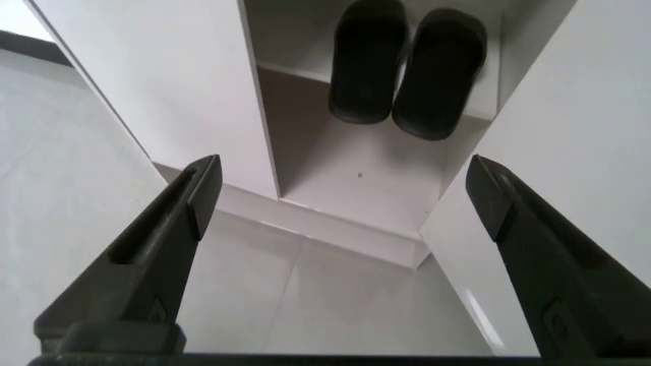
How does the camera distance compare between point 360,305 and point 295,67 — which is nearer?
point 295,67

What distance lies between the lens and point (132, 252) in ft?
0.273

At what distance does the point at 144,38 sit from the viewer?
35.1cm

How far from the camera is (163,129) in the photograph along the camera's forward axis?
1.628ft

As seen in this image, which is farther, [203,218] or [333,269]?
[333,269]

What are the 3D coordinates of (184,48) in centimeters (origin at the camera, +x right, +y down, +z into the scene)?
(-14.2, -13.9, 34.4)

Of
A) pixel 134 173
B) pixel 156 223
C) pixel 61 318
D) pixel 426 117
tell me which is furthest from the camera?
pixel 134 173

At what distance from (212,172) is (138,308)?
2.18 inches

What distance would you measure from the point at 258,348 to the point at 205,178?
0.562 metres

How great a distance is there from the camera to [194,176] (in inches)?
4.31

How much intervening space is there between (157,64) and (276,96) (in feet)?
0.993

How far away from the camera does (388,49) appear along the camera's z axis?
394mm

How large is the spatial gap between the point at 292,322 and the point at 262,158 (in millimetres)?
323

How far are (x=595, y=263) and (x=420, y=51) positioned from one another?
35.1cm

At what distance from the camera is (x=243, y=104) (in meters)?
0.385

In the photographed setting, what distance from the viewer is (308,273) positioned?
64.7cm

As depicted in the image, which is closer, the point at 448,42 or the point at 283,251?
the point at 448,42

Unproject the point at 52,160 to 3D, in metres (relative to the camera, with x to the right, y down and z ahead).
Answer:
(-0.638, -0.051, 0.783)

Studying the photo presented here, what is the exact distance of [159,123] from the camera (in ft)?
1.594

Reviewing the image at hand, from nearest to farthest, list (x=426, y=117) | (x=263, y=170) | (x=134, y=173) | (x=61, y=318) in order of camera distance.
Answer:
1. (x=61, y=318)
2. (x=426, y=117)
3. (x=263, y=170)
4. (x=134, y=173)

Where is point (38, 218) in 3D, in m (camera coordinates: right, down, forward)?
(-0.607, 0.079, 0.707)

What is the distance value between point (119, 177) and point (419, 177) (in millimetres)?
657

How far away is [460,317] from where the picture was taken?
60.3cm
